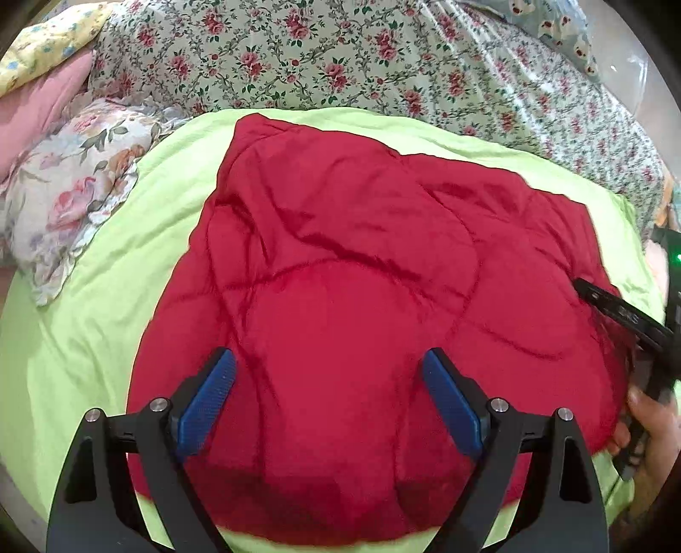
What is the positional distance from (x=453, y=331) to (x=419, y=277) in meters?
0.04

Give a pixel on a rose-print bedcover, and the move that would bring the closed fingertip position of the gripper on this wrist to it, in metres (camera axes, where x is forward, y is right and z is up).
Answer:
(340, 64), offset (0.198, 0.021, 0.391)

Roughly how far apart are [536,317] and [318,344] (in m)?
0.13

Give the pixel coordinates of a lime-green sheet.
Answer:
(85, 306)

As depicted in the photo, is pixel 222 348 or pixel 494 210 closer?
pixel 222 348

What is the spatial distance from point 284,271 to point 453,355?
0.327ft

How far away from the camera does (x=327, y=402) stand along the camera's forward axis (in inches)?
4.07

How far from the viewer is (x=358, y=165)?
0.17 m

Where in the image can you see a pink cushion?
(38, 111)

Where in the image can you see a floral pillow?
[72,187]

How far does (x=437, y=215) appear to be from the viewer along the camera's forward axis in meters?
0.17

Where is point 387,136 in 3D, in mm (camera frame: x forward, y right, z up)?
(371, 94, 229)

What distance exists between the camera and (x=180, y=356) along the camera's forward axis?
10.8 centimetres

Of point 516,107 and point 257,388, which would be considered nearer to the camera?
point 257,388

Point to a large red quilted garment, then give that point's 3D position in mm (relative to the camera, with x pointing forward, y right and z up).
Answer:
(362,264), at (145, 19, 8)

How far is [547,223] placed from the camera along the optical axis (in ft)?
0.59

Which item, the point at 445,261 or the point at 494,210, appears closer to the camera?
the point at 445,261

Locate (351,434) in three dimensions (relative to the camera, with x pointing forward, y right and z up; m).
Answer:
(0.097, 0.010, -0.066)

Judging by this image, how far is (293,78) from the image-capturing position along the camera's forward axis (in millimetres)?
349

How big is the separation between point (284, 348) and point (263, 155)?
13.0 centimetres

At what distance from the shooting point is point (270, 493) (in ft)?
0.27

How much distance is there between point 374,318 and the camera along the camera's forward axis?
0.412 ft
